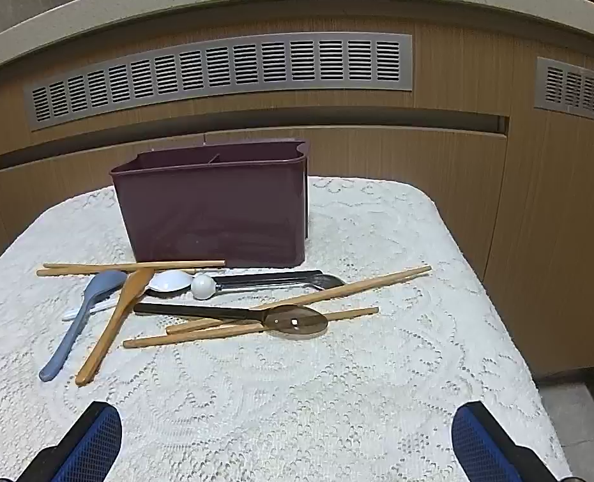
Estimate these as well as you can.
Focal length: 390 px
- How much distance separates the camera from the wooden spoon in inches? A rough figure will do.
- ~12in.
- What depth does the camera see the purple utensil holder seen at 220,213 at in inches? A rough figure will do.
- ~14in.
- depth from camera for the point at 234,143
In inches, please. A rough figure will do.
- ~16in.
